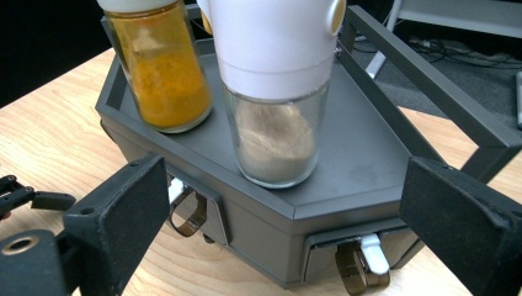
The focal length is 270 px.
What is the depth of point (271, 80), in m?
0.116
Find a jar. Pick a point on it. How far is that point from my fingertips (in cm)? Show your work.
Where the fingertips would meet: at (281, 163), depth ~ 11.2 cm
Jar: at (150, 32), depth ~ 16.9 cm
Ahead = object depth - fingertip depth = 16.9 - 11.2 = 5.7 cm
Right of the fingertips ~ -7.8 cm
Down from the fingertips ~ -7.9 cm
Total distance = sqrt(ahead**2 + right**2 + down**2) = sqrt(5.7**2 + (-7.8)**2 + (-7.9)**2) = 12.5 cm
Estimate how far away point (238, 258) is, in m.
0.244
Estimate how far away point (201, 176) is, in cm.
17.5
